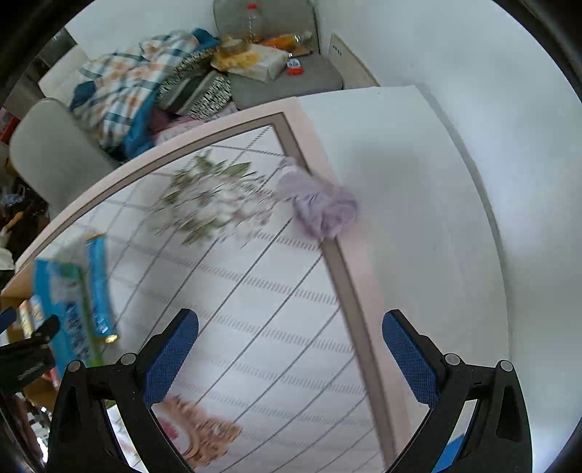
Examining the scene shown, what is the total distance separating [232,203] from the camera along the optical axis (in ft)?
0.901

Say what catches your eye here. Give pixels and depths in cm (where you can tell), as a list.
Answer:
- flower-patterned table cover (255, 291): 26.0 cm
- crumpled lilac cloth (320, 206): 23.4 cm
- plaid blanket (124, 84)

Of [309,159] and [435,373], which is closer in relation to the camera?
[435,373]

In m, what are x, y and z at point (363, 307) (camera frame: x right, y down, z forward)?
(0.090, 0.074, 0.256)

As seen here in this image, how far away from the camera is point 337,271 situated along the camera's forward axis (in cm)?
26.2

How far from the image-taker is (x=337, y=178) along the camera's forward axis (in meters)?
0.278

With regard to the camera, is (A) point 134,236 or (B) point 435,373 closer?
(B) point 435,373

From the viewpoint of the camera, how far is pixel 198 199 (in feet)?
0.905

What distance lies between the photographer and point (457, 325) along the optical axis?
0.249m

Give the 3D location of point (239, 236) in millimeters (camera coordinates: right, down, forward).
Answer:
(-60, -13, 269)

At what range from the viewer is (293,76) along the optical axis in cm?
62.9

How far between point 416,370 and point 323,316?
18.9 cm

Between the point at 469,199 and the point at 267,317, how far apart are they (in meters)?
0.359

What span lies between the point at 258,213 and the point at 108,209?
25.9cm

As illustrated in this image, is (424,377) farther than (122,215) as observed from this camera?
No

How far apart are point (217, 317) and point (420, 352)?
236 millimetres

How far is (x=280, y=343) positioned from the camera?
9.89 inches

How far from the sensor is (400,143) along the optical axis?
0.938 ft
